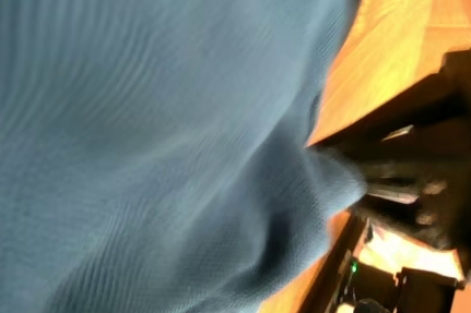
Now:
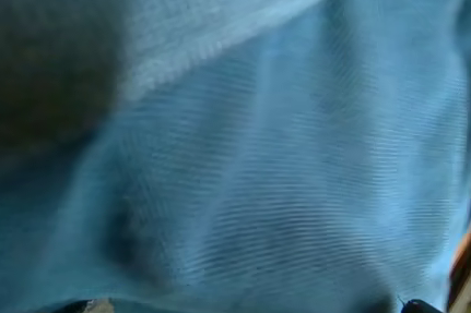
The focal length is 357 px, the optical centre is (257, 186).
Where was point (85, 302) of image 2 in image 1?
on the gripper
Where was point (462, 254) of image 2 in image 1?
out of view
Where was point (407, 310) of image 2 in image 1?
on the gripper
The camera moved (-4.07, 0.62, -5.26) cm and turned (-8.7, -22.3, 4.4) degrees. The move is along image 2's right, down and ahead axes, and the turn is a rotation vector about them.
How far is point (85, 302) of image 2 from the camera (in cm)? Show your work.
Match in image 1: it moves with the camera, so can't triangulate
Depth ≈ 8.5 cm
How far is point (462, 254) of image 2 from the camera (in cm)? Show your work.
Match in image 1: out of view, so can't triangulate
Depth ≈ 42.7 cm
